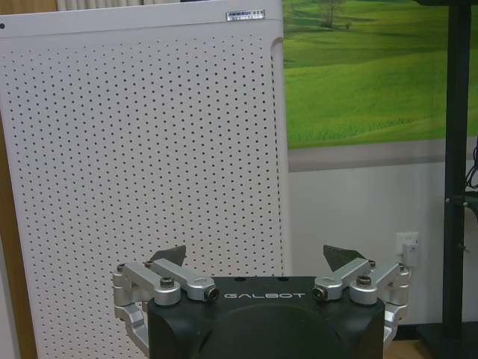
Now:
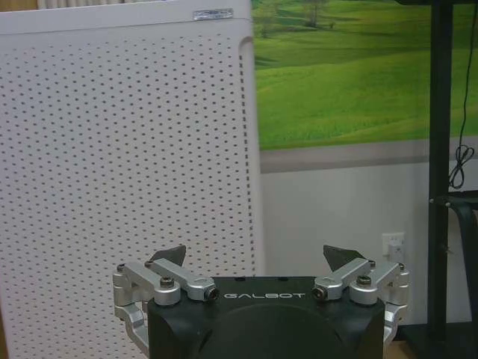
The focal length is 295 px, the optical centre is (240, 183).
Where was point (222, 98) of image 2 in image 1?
[253, 98]
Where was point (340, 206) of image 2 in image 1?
[354, 206]
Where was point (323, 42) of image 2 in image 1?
[339, 42]
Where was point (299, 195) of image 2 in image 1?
[314, 195]
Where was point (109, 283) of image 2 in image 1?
hidden
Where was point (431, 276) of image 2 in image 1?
[447, 275]
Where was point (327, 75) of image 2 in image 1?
[343, 75]
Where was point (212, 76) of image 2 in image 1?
[243, 76]
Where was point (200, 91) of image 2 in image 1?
[231, 91]
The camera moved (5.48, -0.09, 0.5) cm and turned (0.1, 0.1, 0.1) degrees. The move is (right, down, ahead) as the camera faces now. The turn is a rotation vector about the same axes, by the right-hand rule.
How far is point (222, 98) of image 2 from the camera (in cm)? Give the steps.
Same point in image 1: (253, 98)
Lens distortion: small
Corrected for the turn = (253, 98) rotated by (-0.1, -0.1, -0.1) degrees = (252, 99)
Disparity in x = 252 - 222 = 30 px
Pixels from centre = 252 - 240 = 12 px
Depth = (focal length · move right - pixels from centre · move ahead) / disparity = (295 · 5.48 - 12 · 0.5) / 30 = (1616.6 - 6) / 30 = 1610.6 / 30 = 53.7 cm
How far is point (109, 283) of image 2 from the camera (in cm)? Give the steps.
Same point in image 1: hidden, so can't triangulate
Depth ≈ 59.0 cm
